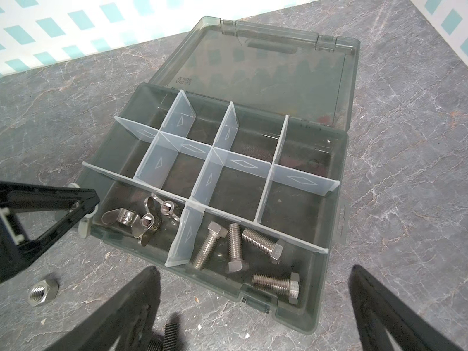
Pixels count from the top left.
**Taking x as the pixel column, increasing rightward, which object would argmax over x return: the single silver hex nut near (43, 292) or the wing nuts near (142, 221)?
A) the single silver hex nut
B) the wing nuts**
B)

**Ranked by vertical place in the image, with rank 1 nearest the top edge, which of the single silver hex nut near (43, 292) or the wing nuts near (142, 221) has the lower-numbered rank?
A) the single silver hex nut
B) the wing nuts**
B)

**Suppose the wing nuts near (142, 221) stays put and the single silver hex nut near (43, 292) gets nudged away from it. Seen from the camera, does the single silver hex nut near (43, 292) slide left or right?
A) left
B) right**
A)

